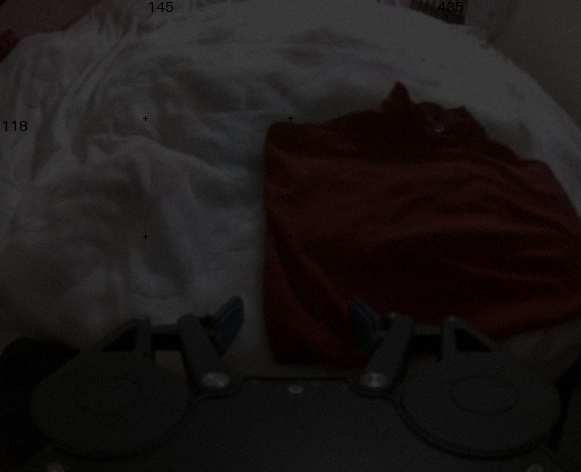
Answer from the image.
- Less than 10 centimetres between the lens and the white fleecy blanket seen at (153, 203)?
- Nope.
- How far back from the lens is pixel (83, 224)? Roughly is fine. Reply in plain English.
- The range from the camera to pixel (83, 224) is 18 centimetres.
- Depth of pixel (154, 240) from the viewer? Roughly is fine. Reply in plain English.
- In camera coordinates, pixel (154, 240) has a depth of 19 centimetres.
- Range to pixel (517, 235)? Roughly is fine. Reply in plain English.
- The distance from the camera to pixel (517, 235) is 20 centimetres.
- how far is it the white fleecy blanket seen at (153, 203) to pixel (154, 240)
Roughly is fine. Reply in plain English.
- The actual distance between the white fleecy blanket seen at (153, 203) and pixel (154, 240) is close to 4 centimetres.
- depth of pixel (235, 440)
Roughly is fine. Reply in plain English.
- The camera sees pixel (235, 440) at a depth of 4 centimetres.
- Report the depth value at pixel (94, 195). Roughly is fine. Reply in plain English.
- The distance between the camera and pixel (94, 195) comes out to 20 centimetres.
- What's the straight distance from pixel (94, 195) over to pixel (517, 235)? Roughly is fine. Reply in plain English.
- Straight-line distance, pixel (94, 195) to pixel (517, 235): 39 centimetres.
